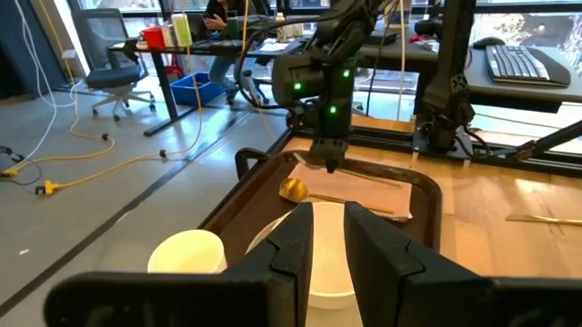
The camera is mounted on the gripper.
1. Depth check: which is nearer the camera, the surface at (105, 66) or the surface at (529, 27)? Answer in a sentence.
The closer one is the surface at (529, 27).
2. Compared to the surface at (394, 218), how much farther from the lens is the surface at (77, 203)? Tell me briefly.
Around 5ft deeper.
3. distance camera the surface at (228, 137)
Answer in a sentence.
That's 8ft.
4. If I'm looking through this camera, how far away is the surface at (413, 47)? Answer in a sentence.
The camera is 3ft from the surface at (413, 47).
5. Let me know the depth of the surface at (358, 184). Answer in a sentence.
I'd say 2ft.
